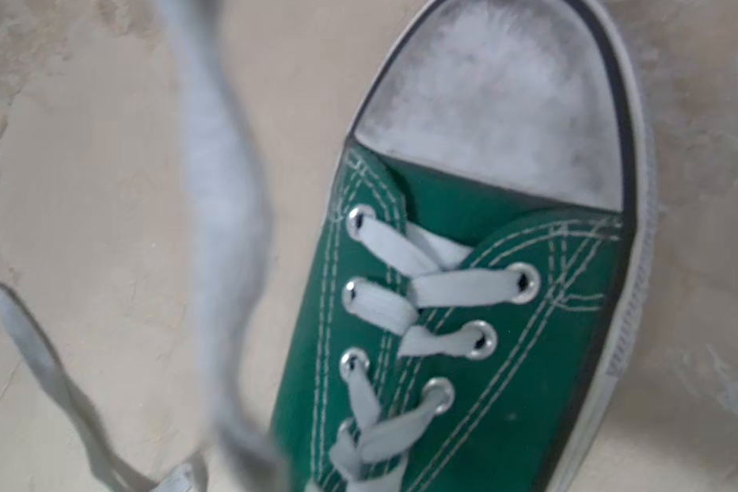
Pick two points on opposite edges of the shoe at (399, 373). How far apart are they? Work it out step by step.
Real size ≈ 8.4 cm
Opposite edges: (291, 343), (596, 429)
Size in pixels = √((596 − 291)² + (429 − 343)²) = 317 px
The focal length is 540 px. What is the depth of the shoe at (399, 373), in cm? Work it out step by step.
Distance = focal length × real size ÷ size in pixels = 540 × 8.4 ÷ 317 = 14.3 cm
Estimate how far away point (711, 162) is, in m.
0.148
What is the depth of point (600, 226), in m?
0.128
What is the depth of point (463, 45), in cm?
13.3
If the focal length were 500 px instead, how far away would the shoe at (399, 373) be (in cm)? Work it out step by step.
Distance = focal length × real size ÷ size in pixels = 500 × 8.4 ÷ 317 = 13.2 cm
